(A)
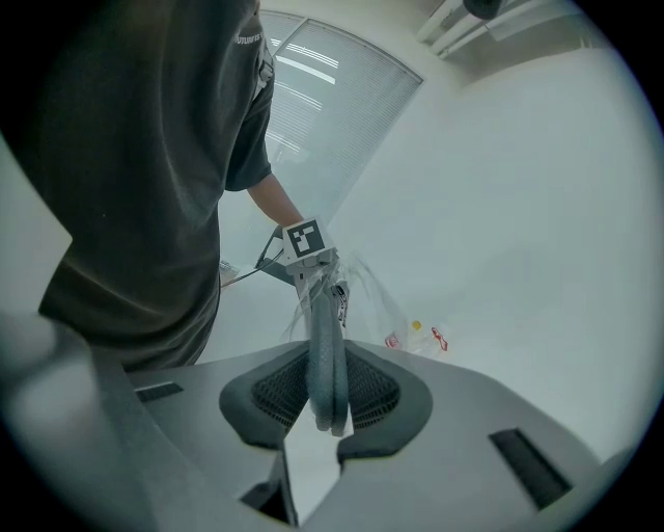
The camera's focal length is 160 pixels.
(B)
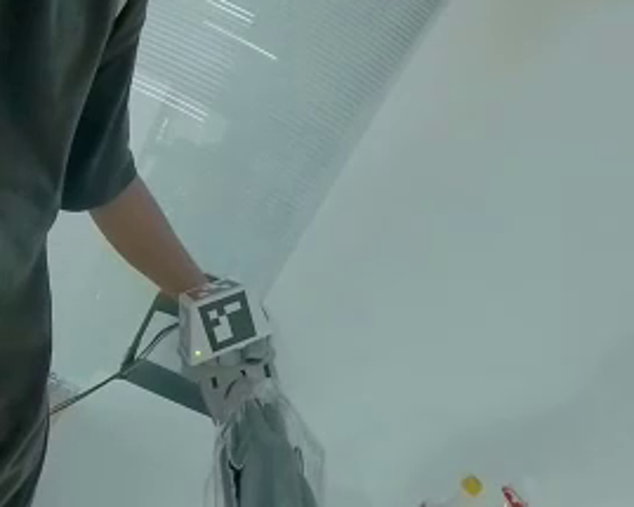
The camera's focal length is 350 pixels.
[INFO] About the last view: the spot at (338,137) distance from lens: 132.5 centimeters.
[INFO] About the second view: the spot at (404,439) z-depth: 60.1 centimeters.
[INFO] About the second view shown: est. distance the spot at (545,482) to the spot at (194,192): 131.7 centimeters.
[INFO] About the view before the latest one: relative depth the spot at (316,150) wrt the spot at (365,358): 97.0 centimeters.
